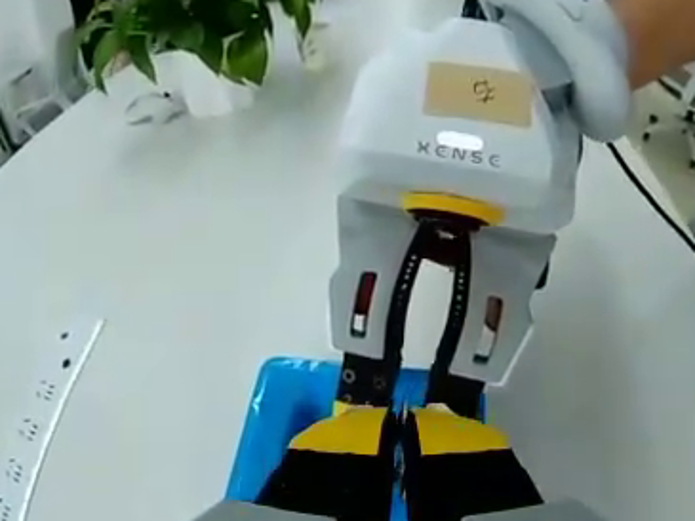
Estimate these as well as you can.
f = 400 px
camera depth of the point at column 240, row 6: 0.43 m.
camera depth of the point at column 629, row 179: 0.38 m.
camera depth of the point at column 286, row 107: 0.58 m.
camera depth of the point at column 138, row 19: 0.41 m.
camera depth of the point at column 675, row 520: 0.15 m.
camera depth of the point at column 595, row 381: 0.23 m.
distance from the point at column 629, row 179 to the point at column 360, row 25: 0.83 m.
